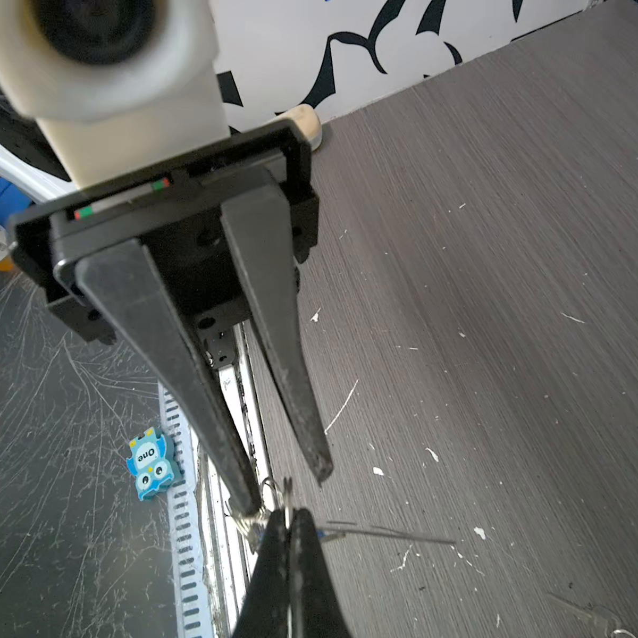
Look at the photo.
Prompt: the blue tag at 151,461 how wide
[A] 10.0 cm
[B] 5.4 cm
Response: B

Prompt: how far away is the blue tag at 151,461 from the camera in this shot
[A] 177.1 cm
[B] 42.3 cm
[C] 86.5 cm
Response: B

